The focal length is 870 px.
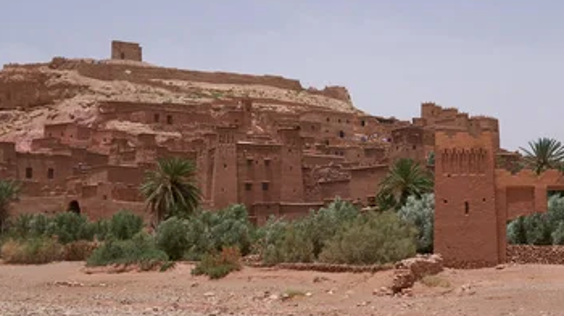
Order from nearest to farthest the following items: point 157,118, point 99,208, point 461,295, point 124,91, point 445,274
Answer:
point 461,295 < point 445,274 < point 99,208 < point 157,118 < point 124,91

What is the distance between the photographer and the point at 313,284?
74.2 feet

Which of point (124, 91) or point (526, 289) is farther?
point (124, 91)

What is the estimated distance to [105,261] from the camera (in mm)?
30560

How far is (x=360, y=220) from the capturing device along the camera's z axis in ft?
93.8

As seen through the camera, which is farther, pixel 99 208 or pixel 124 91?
pixel 124 91

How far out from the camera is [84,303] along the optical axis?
71.4 ft

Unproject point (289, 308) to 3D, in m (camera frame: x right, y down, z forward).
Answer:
(0.17, 3.44, 19.73)

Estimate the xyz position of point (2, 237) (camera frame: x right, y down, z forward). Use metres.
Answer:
(-13.32, 3.81, 42.04)

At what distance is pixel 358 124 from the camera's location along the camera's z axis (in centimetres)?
7687

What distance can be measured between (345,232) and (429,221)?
5097 mm

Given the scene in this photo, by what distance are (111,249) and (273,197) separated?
16699 millimetres

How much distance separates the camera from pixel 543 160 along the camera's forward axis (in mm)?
39662

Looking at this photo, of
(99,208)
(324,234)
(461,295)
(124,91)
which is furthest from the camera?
(124,91)

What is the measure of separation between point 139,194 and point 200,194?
5.46 m

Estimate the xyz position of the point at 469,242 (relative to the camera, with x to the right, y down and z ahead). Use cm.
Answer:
(545, 246, 2489)

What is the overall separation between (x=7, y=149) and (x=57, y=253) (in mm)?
18401

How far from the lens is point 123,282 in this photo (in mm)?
26074

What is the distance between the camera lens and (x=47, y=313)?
61.0ft

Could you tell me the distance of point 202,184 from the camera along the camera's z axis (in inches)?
1862

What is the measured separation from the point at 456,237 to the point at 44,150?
35750 mm

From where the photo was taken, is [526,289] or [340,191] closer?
[526,289]

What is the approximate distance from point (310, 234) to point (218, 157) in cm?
1820
